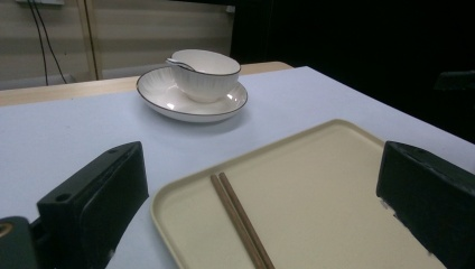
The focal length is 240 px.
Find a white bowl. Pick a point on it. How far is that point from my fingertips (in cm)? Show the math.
Where the fingertips would meet: at (258, 150), depth ≈ 11.4 cm
White bowl: at (206, 83), depth ≈ 36.5 cm
Ahead = object depth - fingertip depth = 36.5 - 11.4 = 25.1 cm
Right of the fingertips ≈ -5.6 cm
Down from the fingertips ≈ -8.4 cm
Total distance = sqrt(ahead^2 + right^2 + down^2) = sqrt(25.1^2 + (-5.6)^2 + (-8.4)^2) = 27.1 cm
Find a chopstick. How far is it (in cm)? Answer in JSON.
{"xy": [230, 200], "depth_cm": 26.2}
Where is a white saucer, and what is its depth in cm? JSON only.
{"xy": [163, 94], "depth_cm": 41.2}
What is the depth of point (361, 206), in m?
0.290
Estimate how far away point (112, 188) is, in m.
0.070
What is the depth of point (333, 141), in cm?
39.7
